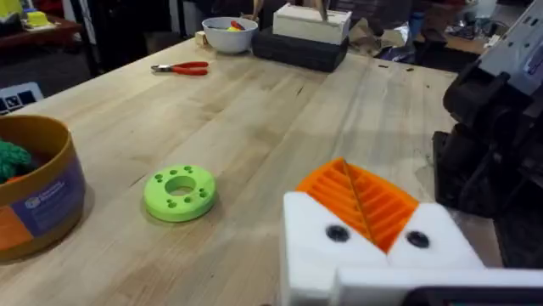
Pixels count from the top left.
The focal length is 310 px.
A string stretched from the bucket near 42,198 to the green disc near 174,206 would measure 0.128 m.
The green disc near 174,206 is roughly 0.083 m across.
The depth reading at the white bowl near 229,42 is 0.813 m.
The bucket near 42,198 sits 0.290 m from the camera.
